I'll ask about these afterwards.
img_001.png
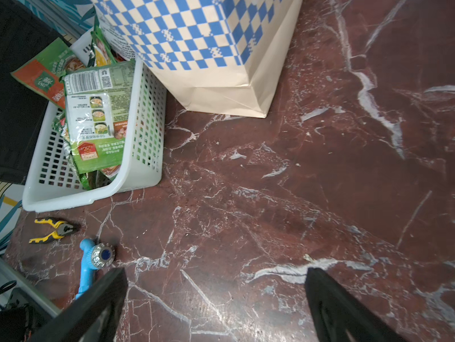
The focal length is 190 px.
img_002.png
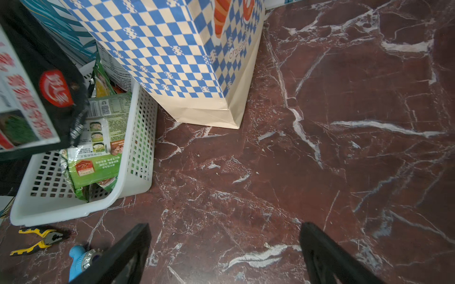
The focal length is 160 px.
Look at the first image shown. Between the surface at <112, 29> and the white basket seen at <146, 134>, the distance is 17.8 cm.
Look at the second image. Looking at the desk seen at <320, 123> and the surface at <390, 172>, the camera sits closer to the surface at <390, 172>.
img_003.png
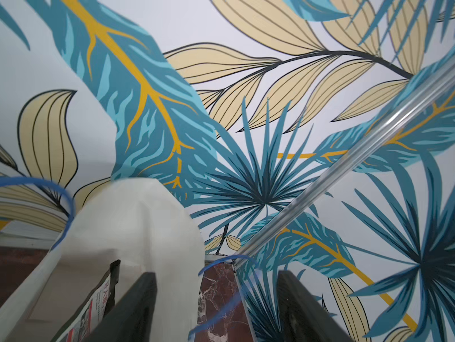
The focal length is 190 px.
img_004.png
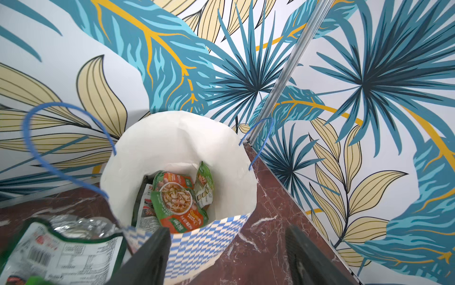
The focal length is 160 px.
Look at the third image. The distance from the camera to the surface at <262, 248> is 72.0 cm.
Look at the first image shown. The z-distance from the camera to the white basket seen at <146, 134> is 29.1 cm.
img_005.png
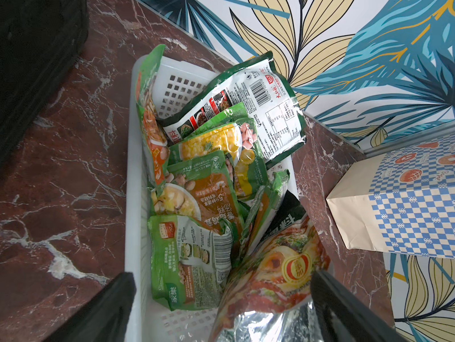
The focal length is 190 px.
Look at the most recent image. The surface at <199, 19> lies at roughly 43.0 cm from the camera.
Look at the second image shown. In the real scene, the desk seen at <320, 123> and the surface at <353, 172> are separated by 8.6 cm, point to point.
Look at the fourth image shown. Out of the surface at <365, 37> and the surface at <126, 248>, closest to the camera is the surface at <126, 248>.
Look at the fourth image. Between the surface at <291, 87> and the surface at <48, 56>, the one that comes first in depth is the surface at <48, 56>.
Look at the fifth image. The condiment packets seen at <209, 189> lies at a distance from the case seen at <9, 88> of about 22.8 cm.
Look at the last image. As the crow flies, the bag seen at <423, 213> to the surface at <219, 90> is 48.5 cm.
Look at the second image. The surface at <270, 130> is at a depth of 30.0 cm.
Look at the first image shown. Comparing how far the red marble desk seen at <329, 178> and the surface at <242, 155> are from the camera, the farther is the surface at <242, 155>.
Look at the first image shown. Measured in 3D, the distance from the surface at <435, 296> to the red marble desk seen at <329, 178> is 12.2 cm.
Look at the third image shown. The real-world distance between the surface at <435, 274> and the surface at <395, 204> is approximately 13.9 cm.
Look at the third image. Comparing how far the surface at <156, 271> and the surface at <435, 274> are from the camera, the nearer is the surface at <156, 271>.
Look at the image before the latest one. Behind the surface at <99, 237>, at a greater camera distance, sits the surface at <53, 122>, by 7.2 cm.
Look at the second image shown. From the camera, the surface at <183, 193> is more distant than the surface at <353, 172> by 7.8 cm.
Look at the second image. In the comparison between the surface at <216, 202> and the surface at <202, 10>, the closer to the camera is the surface at <202, 10>.
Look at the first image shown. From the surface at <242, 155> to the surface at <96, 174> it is 28.5 cm.
